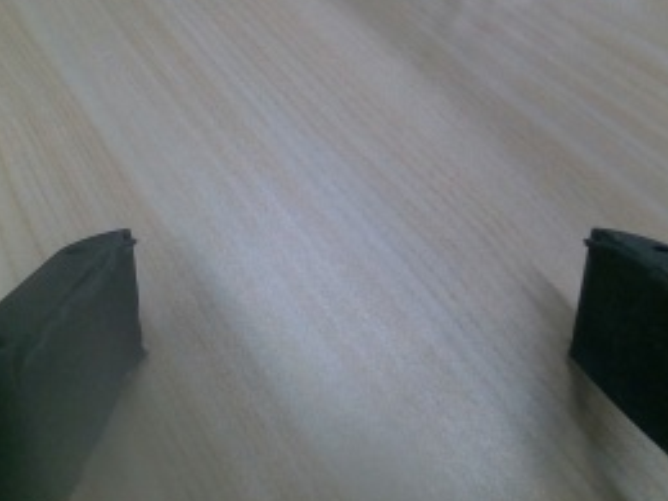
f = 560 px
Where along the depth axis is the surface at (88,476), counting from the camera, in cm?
12.2
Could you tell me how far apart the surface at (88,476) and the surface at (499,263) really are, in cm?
11.2
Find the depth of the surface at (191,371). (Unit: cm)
13.4
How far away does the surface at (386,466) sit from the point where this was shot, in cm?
12.5
